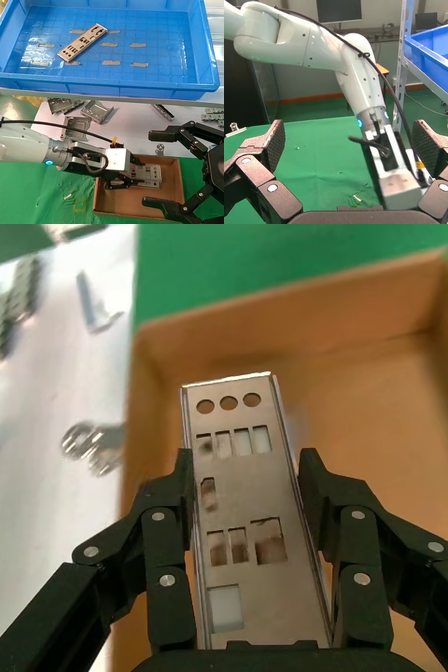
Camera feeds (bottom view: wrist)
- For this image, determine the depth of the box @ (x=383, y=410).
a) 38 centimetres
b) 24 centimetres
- b
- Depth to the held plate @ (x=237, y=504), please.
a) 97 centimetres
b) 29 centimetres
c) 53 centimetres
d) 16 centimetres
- d
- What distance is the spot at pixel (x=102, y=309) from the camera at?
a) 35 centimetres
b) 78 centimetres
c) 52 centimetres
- c
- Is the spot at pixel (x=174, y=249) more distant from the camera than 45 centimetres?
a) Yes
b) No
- b
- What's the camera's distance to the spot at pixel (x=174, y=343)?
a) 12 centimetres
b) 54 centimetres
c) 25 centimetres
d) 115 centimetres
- c
